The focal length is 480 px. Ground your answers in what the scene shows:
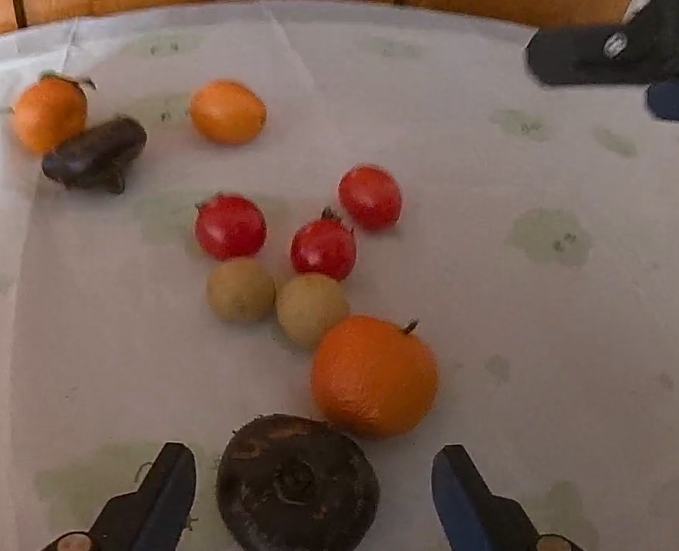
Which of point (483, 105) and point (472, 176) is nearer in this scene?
point (472, 176)

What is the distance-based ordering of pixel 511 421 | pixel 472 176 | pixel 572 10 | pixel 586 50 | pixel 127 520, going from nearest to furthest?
1. pixel 127 520
2. pixel 586 50
3. pixel 511 421
4. pixel 472 176
5. pixel 572 10

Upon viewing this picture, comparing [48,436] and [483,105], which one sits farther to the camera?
[483,105]

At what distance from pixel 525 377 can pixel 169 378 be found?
0.454ft

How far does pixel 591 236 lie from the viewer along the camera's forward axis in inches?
10.01

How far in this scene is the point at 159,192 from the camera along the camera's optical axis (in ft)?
0.687

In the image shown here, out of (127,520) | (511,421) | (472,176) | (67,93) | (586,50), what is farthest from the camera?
(472,176)

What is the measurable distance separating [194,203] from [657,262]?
27.6cm

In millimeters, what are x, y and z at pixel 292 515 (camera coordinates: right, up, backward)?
(-12, -62, -111)

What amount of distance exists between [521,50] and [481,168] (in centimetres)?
26.3

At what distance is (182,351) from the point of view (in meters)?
0.160

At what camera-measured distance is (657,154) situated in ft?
1.205

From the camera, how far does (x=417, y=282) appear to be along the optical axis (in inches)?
7.95

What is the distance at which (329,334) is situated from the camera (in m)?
0.146

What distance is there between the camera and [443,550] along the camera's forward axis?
131mm

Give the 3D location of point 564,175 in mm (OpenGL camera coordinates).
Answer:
(151, 70, -290)

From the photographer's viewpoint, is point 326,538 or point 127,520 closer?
point 127,520

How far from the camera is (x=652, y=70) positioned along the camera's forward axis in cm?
8.7

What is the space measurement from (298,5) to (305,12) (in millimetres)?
22

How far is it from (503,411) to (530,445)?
1.7 centimetres

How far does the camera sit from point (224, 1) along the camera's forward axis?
395mm

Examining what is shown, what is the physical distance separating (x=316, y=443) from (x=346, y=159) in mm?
165

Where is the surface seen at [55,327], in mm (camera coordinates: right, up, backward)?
(-106, -17, -154)
